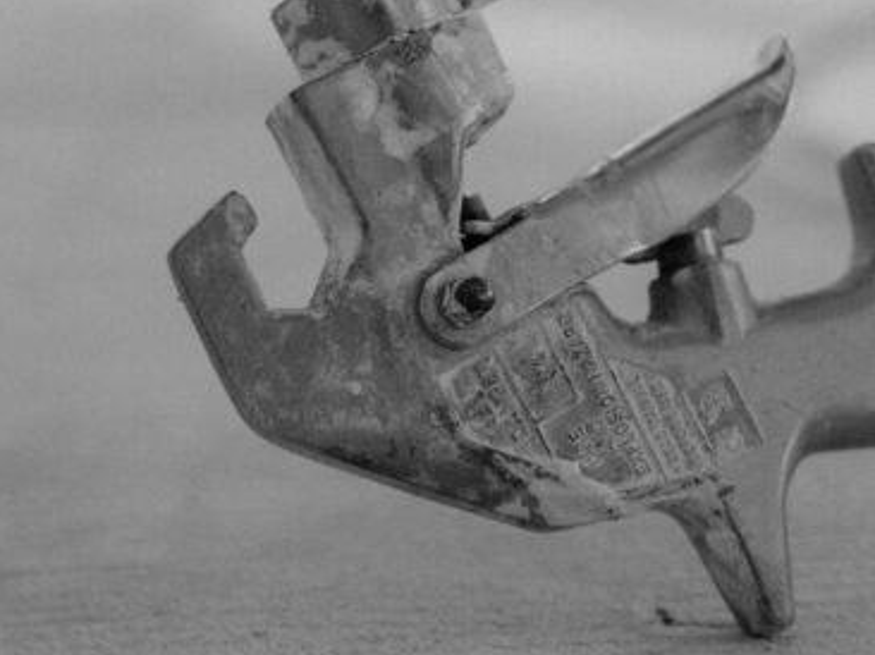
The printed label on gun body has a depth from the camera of 58.5 centimeters.
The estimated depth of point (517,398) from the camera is 58.1 centimeters.
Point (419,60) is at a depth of 58.1 centimeters.
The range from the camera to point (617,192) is 58.9 centimeters.
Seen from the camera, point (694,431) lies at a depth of 59.5 centimeters.
